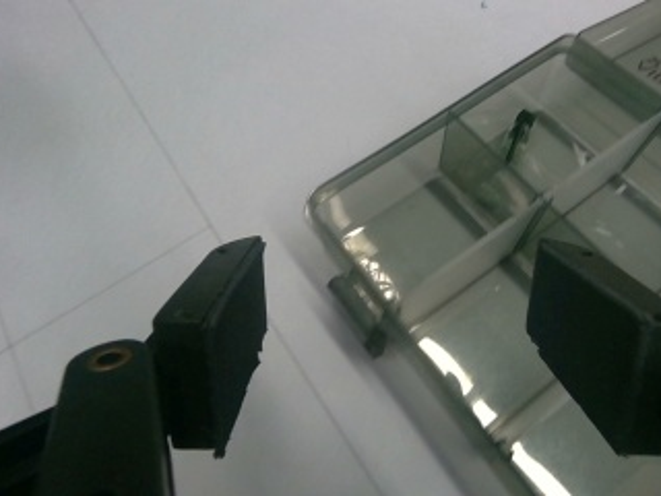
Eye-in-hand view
Q1. Estimate the camera's range to pixel (x=265, y=110). I need it in centimetres. A rough figure will do.
A1. 23 cm.

Q2. Estimate the camera's range to pixel (x=436, y=220). I need it in centimetres. A rough figure will do.
A2. 19 cm.

Q3. Estimate the camera's range to pixel (x=387, y=391). I need it in centimetres. A rough figure will do.
A3. 16 cm.

Q4. Estimate the camera's range to pixel (x=416, y=364). I need it in centimetres. A rough figure will do.
A4. 15 cm.

Q5. Estimate the camera's range to pixel (x=527, y=468). I need it in centimetres. A rough figure will do.
A5. 15 cm.

Q6. Estimate the camera's range to pixel (x=50, y=58). I need it in centimetres. A rough figure will do.
A6. 26 cm.

Q7. What is the distance between the camera and pixel (x=556, y=282)? I need it in centimetres. A rough figure will do.
A7. 9 cm.

Q8. Estimate, in the real 3D scene, the distance from pixel (x=416, y=364) to pixel (x=436, y=220). I need it in centimetres. A rough figure will do.
A8. 7 cm.

